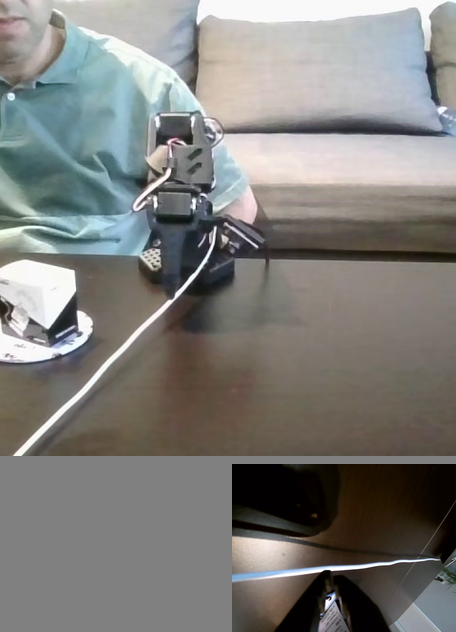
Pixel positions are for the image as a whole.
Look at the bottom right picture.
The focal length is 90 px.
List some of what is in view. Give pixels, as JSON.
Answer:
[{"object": "cable", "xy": [336, 567]}]

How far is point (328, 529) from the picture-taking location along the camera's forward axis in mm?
93
